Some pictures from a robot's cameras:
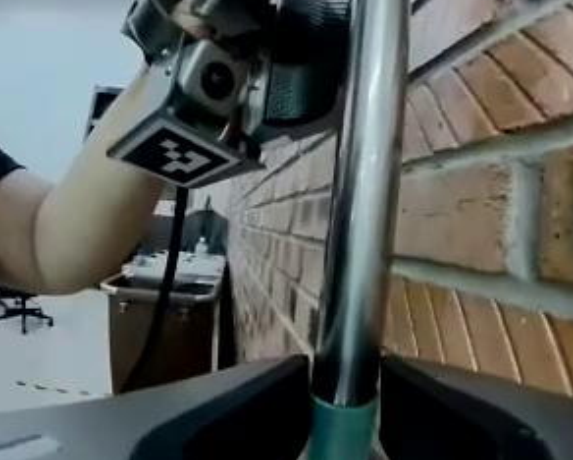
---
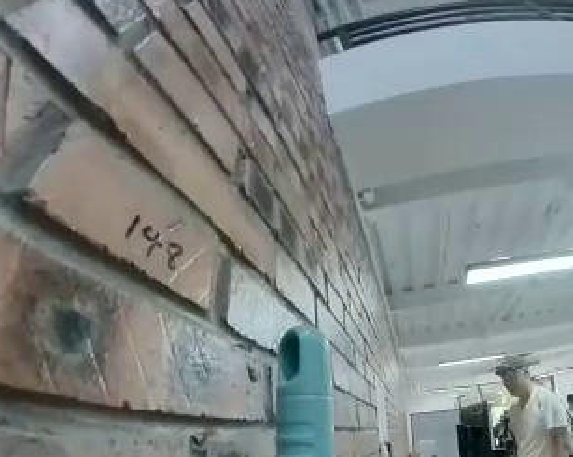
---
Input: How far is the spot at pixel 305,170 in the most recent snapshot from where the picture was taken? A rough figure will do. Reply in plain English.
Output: About 48 centimetres.
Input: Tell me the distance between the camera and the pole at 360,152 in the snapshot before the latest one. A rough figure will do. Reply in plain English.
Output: Roughly 10 centimetres from the viewpoint.
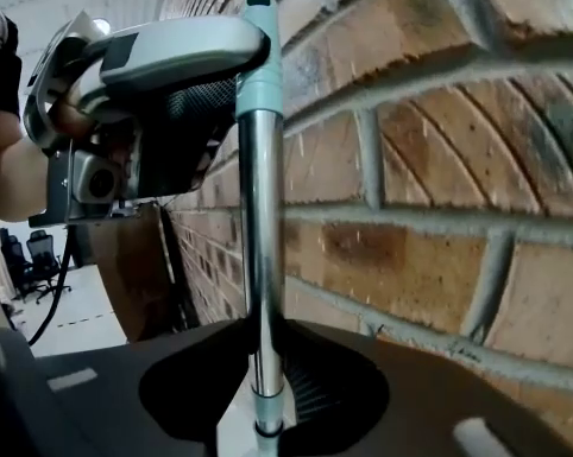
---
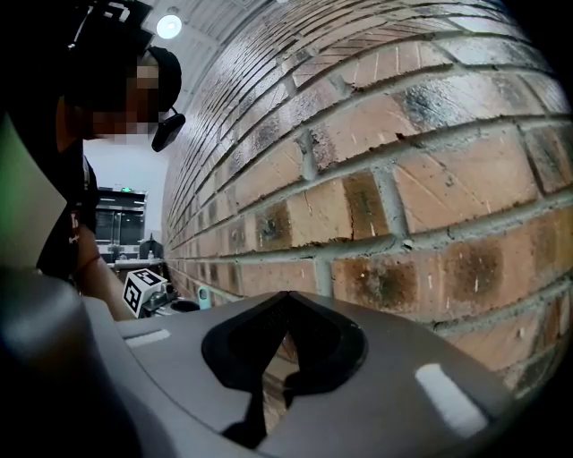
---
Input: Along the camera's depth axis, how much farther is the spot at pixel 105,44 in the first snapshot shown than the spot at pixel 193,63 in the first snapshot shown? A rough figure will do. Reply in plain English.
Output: It's 370 centimetres deeper.
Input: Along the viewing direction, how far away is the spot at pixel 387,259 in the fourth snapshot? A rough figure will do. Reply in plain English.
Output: 7 centimetres or so.
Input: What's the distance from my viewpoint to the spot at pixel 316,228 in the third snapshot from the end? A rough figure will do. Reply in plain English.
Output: Close to 46 centimetres.
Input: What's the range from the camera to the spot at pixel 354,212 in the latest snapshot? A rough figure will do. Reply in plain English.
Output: Close to 9 centimetres.
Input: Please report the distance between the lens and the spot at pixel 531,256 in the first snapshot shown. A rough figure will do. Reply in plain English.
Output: 9 centimetres or so.
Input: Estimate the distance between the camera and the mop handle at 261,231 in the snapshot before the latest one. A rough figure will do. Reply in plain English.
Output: The depth is 9 centimetres.
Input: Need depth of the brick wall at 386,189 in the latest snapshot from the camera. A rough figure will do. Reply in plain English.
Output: 7 centimetres, roughly.
